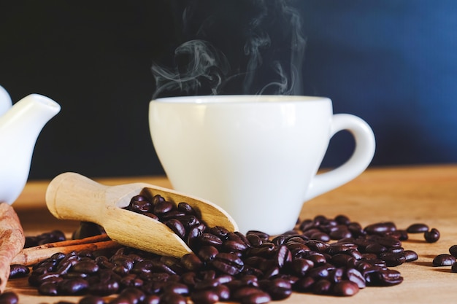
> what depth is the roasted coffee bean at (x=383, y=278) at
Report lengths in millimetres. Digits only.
345
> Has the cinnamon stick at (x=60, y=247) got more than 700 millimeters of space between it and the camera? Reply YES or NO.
NO
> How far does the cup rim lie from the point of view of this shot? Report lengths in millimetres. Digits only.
458
